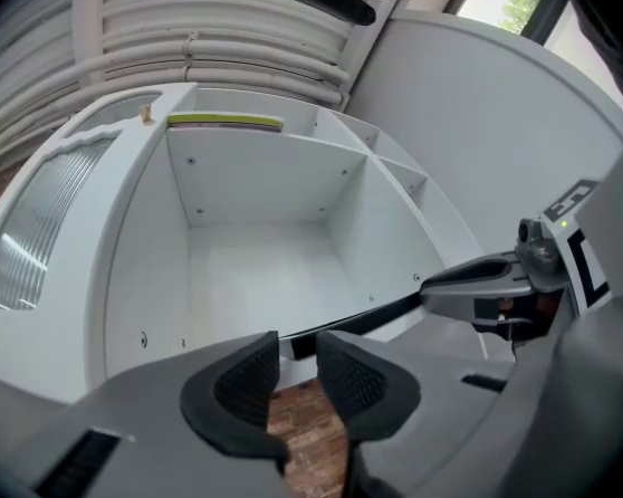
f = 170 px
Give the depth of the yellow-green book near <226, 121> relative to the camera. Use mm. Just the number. 214
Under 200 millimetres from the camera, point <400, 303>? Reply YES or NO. YES
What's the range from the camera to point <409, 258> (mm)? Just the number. 285
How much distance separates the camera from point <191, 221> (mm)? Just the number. 334
